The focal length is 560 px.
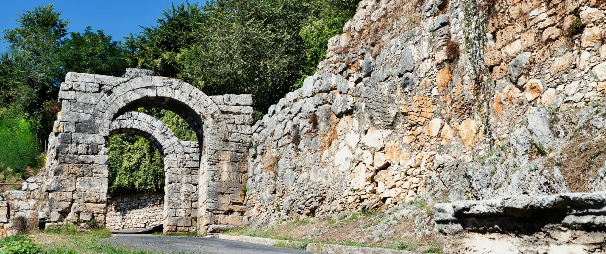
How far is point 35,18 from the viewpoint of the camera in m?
37.7

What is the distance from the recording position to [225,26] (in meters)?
25.5

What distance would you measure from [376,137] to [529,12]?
3.73 metres

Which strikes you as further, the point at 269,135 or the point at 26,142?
the point at 26,142

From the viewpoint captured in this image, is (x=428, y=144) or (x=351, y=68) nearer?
(x=428, y=144)

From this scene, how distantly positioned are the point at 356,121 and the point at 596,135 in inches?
216

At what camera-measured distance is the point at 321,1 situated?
24656 millimetres

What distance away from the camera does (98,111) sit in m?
15.5

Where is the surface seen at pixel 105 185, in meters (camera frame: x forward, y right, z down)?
(15.07, -5.28, 1.57)

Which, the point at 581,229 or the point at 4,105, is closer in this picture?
the point at 581,229

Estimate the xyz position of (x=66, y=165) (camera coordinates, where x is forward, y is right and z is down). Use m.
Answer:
(14.84, -6.23, 1.02)

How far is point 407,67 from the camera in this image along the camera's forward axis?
10438 millimetres

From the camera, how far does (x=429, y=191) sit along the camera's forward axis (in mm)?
9188

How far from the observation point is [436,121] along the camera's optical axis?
9.80m

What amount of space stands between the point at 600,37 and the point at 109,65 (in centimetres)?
3022

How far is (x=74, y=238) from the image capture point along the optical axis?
11266 millimetres

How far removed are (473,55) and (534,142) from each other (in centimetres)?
245

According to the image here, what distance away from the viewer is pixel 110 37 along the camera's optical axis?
36.2 metres

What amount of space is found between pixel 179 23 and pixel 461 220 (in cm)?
2949

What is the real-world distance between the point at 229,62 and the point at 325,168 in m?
13.1

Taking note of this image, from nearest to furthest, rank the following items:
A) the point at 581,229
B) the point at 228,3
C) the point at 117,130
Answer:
the point at 581,229 < the point at 117,130 < the point at 228,3

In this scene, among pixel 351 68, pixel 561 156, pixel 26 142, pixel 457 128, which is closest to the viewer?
pixel 561 156

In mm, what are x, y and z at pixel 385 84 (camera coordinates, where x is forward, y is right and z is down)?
(10836, 1584, -818)
